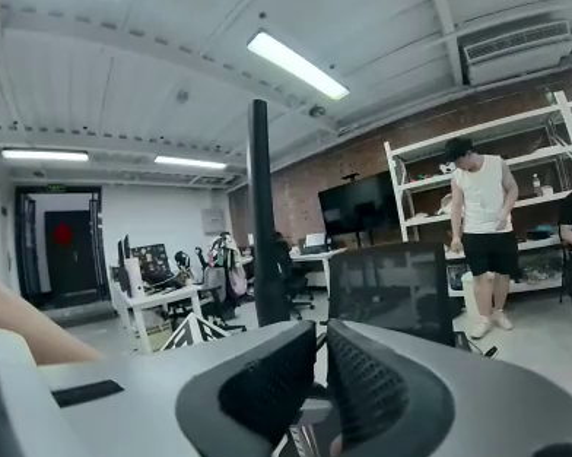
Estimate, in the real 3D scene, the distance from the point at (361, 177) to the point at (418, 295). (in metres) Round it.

2.7 m.

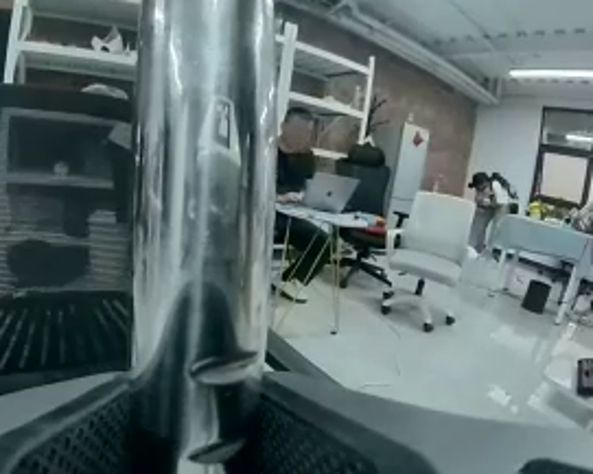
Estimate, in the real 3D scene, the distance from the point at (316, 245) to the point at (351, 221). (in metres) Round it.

0.4 m.

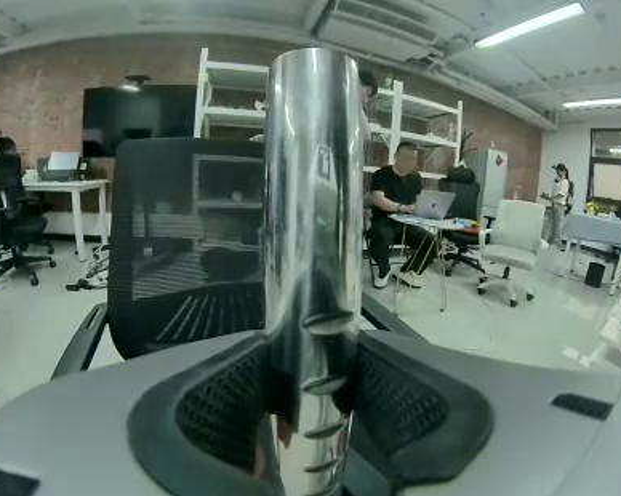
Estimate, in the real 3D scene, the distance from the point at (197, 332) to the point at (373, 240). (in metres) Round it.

1.7 m.

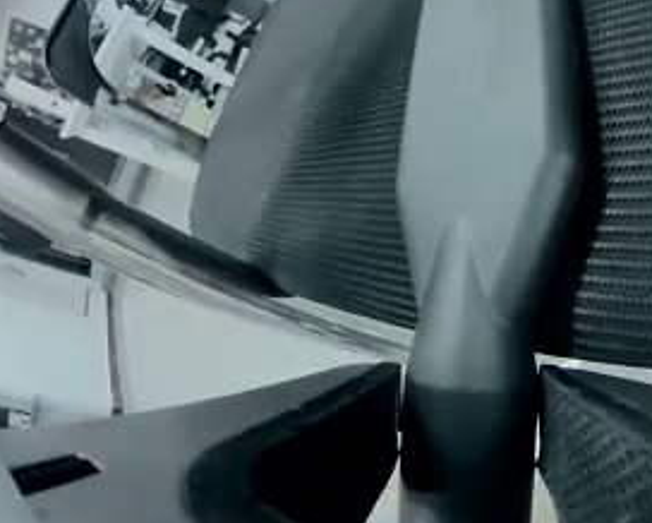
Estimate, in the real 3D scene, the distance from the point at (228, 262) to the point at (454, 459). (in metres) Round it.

0.2 m.

